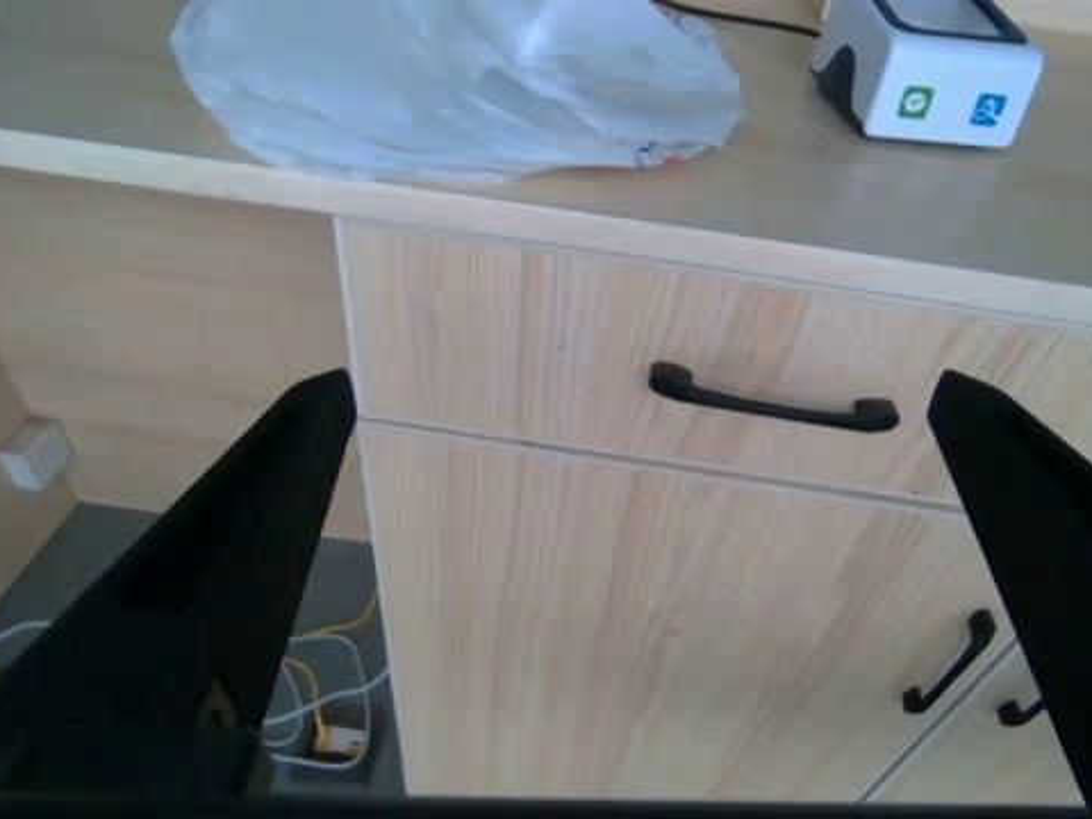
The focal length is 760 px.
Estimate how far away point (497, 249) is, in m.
0.365
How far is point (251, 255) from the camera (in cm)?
100.6
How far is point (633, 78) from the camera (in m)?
0.339
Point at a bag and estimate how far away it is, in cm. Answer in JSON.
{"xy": [456, 92], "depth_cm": 32.9}
